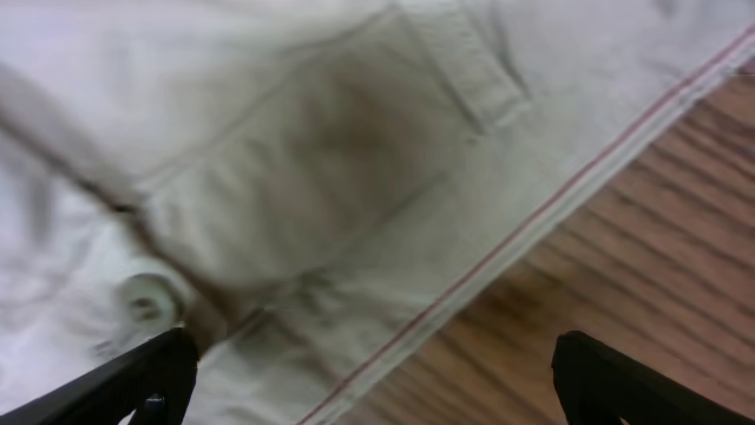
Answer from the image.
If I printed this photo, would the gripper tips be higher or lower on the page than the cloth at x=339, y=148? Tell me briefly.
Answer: In the photo, the gripper tips appear lower than the cloth at x=339, y=148.
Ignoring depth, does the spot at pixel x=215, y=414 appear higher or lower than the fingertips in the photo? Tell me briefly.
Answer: The spot at pixel x=215, y=414 is lower in the photo.
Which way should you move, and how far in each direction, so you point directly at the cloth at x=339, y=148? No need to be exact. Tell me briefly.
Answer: Slide 1 centimeter to the left and 4 centimeters up.
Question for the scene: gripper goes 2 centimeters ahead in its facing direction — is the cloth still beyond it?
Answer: yes
